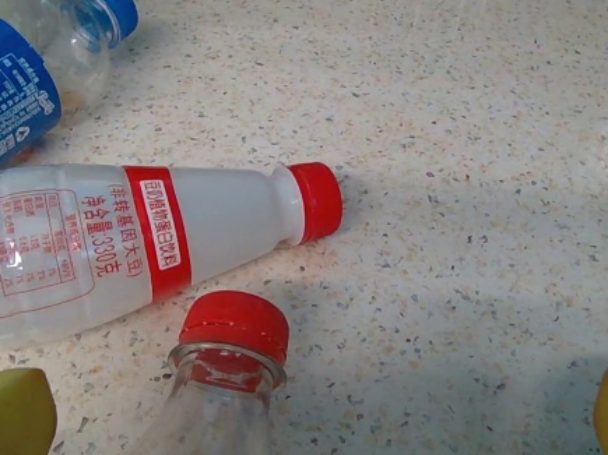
Which way to the white bottle from the tool tip, left or right?
left
Quick check: fingertips to the white bottle, along the approach axis, how far in centimeters?
about 6.6 cm
